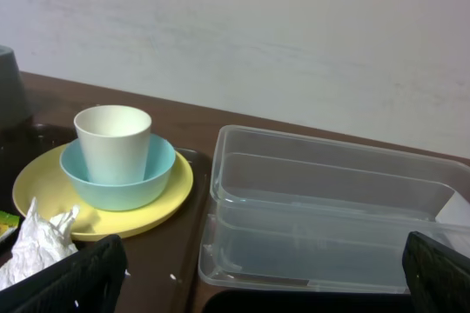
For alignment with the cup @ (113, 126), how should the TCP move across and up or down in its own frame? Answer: You'd move 16.9cm left and 3.3cm down.
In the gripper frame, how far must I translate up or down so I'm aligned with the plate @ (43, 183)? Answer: It's 9.0cm down.
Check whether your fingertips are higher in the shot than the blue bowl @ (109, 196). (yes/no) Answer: No.
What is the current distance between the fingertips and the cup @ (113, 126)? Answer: 29.2cm.
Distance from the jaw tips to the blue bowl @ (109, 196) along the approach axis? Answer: 17.4cm.
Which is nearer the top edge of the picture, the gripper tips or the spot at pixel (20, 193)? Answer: The spot at pixel (20, 193) is closer to the top edge than the gripper tips.
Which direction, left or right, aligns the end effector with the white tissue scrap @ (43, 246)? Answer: Left, judging by the image.
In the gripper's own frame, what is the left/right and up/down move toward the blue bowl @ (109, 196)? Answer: You'd move 15.6cm left and 8.9cm down.
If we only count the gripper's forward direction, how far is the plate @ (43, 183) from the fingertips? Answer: It's 20.4cm.
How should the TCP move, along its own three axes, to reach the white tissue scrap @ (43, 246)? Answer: It's 17.0cm left, 8.6cm down and 9.8cm forward.
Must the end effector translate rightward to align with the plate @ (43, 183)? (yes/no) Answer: no
